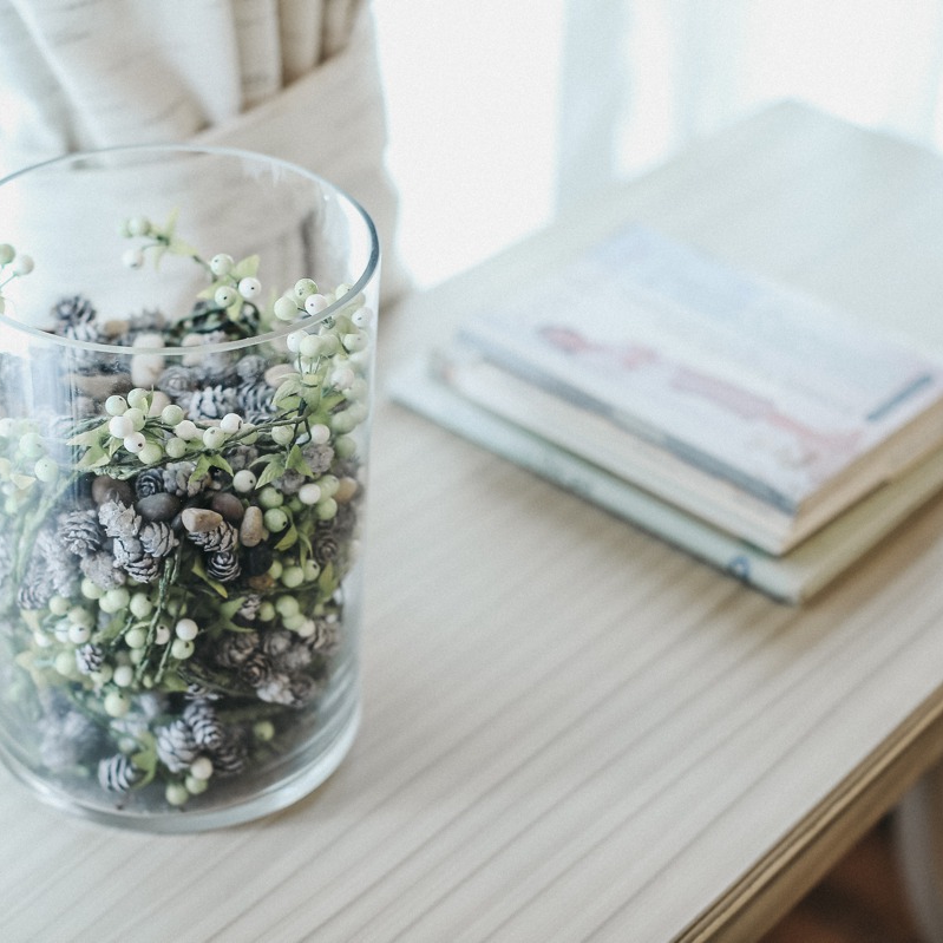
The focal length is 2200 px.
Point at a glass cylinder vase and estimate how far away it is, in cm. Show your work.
Position in the image: (165, 476)
Endpoints: (165, 148), (171, 827)
Size in the image = √((171 - 165)² + (827 - 148)²) = 679 px
Real size ≈ 22.8 cm
Depth = focal length · real size / size in the image = 2200 · 22.8 / 679 = 73.9 cm
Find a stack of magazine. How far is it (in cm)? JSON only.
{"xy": [709, 410], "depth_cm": 91.9}
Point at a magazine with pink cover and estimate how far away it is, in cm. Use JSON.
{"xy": [715, 362], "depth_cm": 94.6}
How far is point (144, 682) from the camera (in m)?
0.730
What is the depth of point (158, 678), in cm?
72.9
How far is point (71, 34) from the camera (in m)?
0.845
